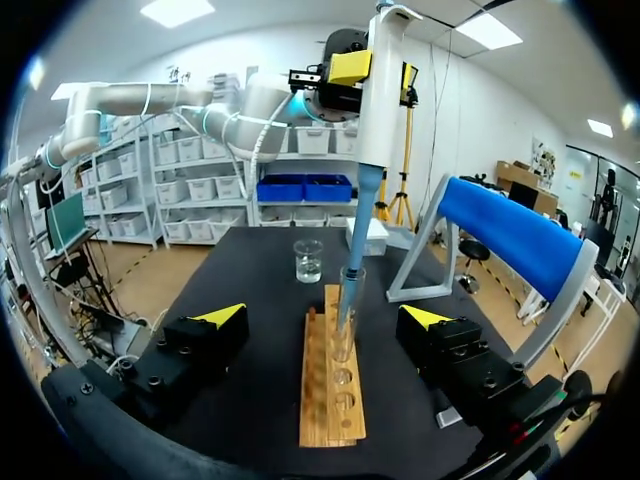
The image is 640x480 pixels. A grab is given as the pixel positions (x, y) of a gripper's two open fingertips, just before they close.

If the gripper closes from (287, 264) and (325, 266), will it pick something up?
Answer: Yes

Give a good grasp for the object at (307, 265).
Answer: [[288, 264], [329, 262]]

